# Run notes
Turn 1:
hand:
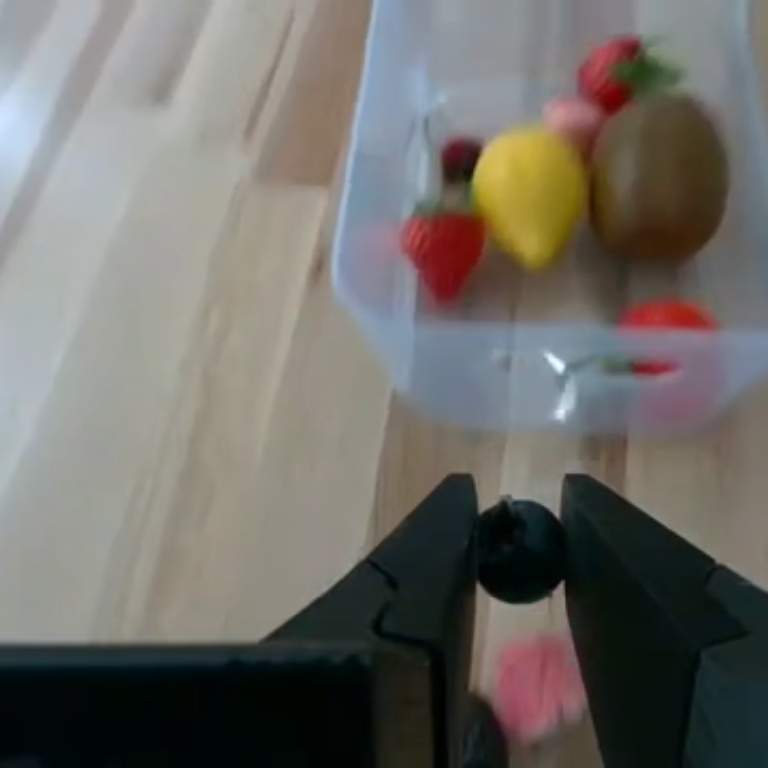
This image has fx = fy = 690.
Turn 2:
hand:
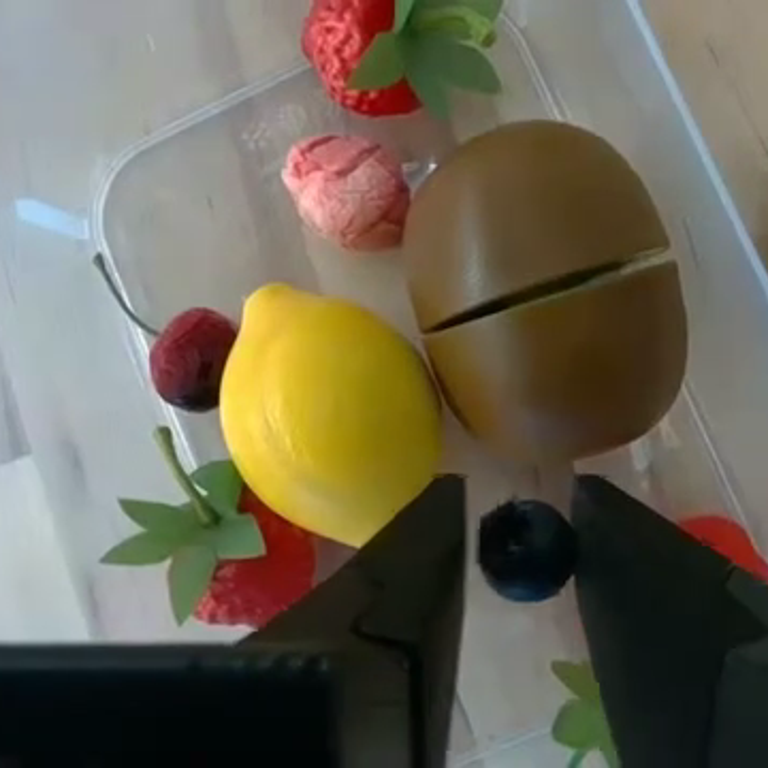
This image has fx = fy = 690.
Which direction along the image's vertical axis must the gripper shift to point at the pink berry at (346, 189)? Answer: up
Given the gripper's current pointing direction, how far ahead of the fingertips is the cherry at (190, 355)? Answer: 1.9 in
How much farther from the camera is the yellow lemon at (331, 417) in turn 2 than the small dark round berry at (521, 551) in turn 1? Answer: 1.2 in
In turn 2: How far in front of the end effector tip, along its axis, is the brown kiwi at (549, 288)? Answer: 0.9 in
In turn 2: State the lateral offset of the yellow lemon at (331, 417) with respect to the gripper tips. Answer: left 1.4 in
